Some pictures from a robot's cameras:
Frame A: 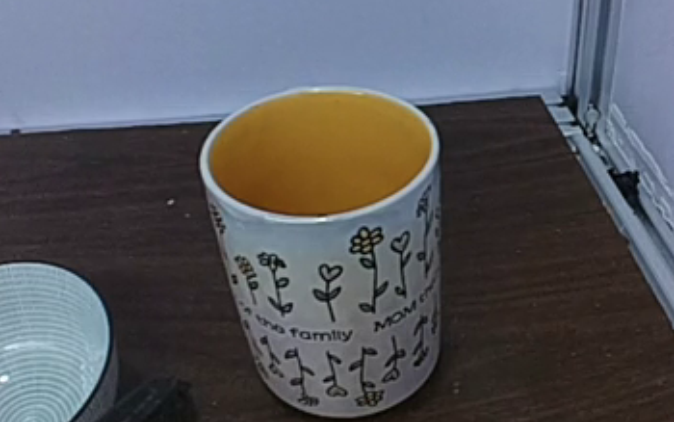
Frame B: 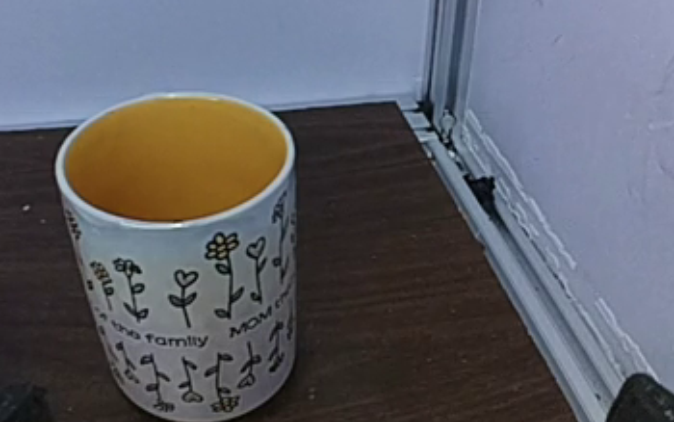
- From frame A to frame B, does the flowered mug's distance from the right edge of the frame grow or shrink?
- grow
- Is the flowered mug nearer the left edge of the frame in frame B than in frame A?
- yes
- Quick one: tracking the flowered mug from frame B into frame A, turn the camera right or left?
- right
